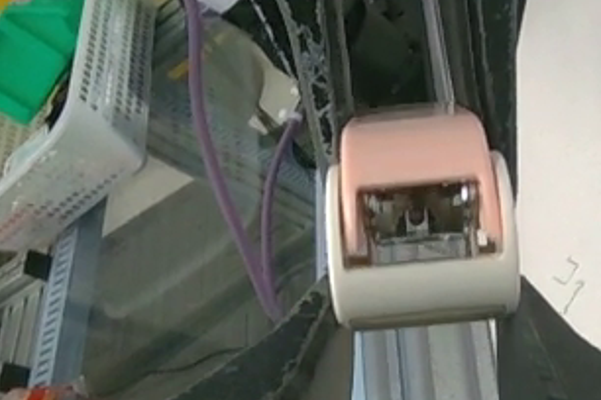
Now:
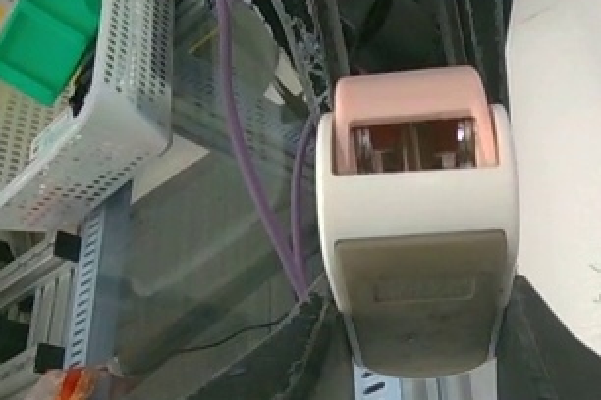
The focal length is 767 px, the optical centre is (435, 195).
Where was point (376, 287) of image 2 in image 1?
moved
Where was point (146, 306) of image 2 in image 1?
[115, 330]
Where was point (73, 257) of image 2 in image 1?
[43, 276]
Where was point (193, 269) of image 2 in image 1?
[163, 288]
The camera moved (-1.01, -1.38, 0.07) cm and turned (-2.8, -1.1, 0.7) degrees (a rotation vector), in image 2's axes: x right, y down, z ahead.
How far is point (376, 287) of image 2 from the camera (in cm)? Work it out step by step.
In image 1: it moved, so can't triangulate
Estimated depth ≈ 11.4 cm
